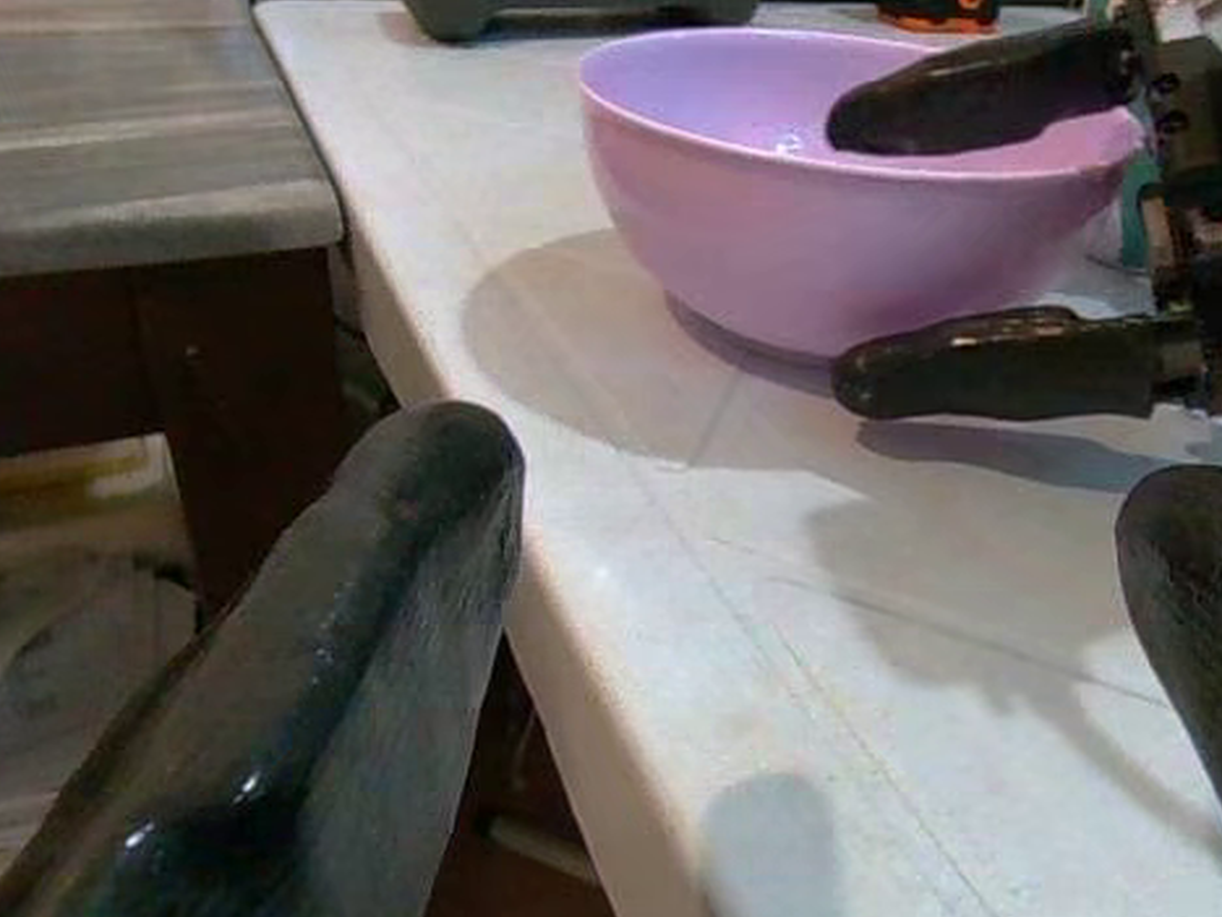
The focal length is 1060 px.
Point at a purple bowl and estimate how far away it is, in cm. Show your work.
Position in the image: (808, 246)
Endpoints: (594, 172), (1087, 221)
Size in pixels = sqrt((1087 - 594)^2 + (221 - 172)^2) = 495 px
Real size: about 11.7 cm
Distance from the camera = focal length * real size / size in pixels = 1060 * 11.7 / 495 = 25.1 cm
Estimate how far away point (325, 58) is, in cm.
51.0
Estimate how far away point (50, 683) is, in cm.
74.5
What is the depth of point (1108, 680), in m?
0.187
